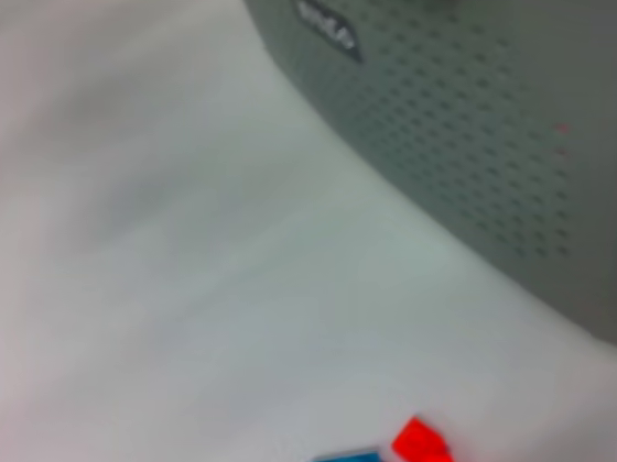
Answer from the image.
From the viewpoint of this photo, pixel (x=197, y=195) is 394mm away.
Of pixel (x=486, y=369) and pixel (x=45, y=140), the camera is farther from pixel (x=45, y=140).
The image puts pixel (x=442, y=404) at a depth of 276mm.
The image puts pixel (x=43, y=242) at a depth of 408mm.
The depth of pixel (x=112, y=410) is 321mm.
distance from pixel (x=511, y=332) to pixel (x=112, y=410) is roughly 189mm
